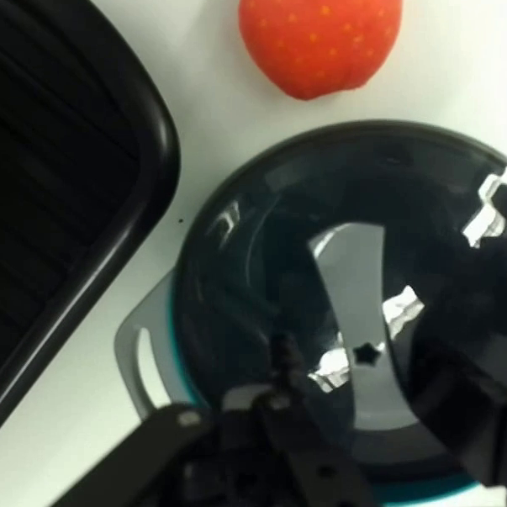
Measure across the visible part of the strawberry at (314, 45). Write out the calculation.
True size ≈ 4.9 cm
Edge pixels: (245, 45), (393, 45)
Size in the image = 393 - 245 = 148 px
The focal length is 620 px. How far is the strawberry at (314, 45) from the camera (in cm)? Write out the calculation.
Depth = focal length * true size / size in the image = 620 * 4.9 / 148 = 20.5 cm
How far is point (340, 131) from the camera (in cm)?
15.7
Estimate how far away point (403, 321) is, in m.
0.161
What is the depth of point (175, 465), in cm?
10.6
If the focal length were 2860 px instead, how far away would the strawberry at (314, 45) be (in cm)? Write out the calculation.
Depth = focal length * true size / size in the image = 2860 * 4.9 / 148 = 94.7 cm
